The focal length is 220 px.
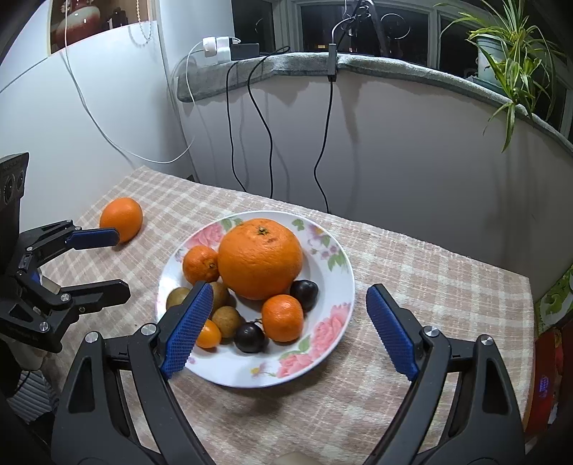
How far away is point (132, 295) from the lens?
0.687ft

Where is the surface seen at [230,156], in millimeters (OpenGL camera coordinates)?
(-152, 183, -549)

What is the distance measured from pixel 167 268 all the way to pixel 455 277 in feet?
1.031

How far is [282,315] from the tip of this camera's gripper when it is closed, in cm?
3.7

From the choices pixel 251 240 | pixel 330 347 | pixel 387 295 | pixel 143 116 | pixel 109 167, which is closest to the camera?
pixel 387 295

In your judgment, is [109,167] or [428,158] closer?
[428,158]

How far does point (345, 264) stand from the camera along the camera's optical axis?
0.187m

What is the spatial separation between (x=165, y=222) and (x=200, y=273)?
6.46 inches

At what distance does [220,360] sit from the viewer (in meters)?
0.143

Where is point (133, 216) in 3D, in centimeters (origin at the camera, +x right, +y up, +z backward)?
(-22.7, 1.4, -26.7)

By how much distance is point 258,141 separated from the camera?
48.2 centimetres

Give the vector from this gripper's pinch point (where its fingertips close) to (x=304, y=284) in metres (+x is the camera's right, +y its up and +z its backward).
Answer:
(0.013, -0.013, -0.053)

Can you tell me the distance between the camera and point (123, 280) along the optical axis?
0.738 feet

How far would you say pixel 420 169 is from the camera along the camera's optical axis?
341 millimetres

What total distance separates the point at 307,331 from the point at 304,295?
0.030 meters

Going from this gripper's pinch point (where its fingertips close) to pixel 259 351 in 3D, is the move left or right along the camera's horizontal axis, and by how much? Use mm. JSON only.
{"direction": "left", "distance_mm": 25}

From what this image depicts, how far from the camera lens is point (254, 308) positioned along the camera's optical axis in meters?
0.192

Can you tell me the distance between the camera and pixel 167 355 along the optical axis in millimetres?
60

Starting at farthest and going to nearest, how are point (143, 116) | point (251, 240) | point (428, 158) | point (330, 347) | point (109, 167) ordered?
1. point (143, 116)
2. point (109, 167)
3. point (428, 158)
4. point (251, 240)
5. point (330, 347)

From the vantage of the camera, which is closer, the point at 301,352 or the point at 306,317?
the point at 301,352

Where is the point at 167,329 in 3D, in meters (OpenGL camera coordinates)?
(-0.048, -0.041, -0.070)

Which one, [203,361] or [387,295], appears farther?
[203,361]

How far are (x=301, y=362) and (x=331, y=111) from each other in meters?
0.383

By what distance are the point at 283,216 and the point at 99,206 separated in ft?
1.421

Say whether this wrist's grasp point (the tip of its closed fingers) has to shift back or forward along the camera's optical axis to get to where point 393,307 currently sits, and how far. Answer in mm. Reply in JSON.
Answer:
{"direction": "back", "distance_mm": 42}

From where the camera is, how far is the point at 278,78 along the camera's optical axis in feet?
1.152

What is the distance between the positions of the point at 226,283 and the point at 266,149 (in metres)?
0.378
